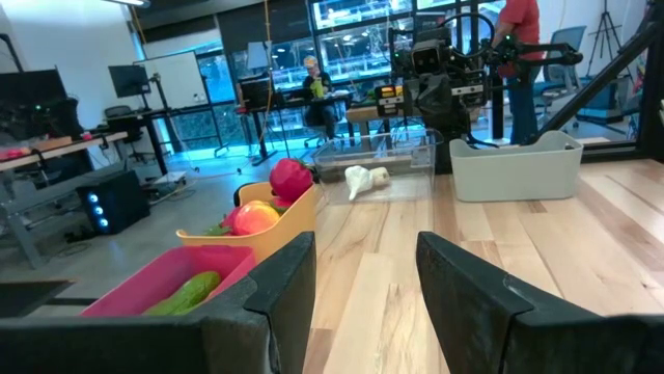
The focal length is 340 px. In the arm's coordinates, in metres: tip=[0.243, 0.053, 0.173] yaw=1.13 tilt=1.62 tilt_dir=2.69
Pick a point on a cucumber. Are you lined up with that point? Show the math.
Cucumber: at (201, 285)
Spot straight below the gripper: below the image
Error right in the image ≈ -0.187 m
Error up in the image ≈ 0.234 m
Image right, in the arm's axes = (cos(yaw), sin(yaw)) = (cos(1.13), sin(1.13)) = (0.427, 0.904)
Image up, in the arm's axes = (-sin(yaw), cos(yaw)) = (-0.904, 0.427)
Move = error right × image right + error up × image up = -0.187 × (0.427, 0.904) + 0.234 × (-0.904, 0.427) = (-0.291, -0.069) m
Target = tip + move = (0.243, 0.053) + (-0.291, -0.069) = (-0.048, -0.016) m
Length of the move = √((-0.291)² + (-0.069)²) = 0.299 m
Lined up (within 0.02 m)? 0.299 ≥ 0.02, so no
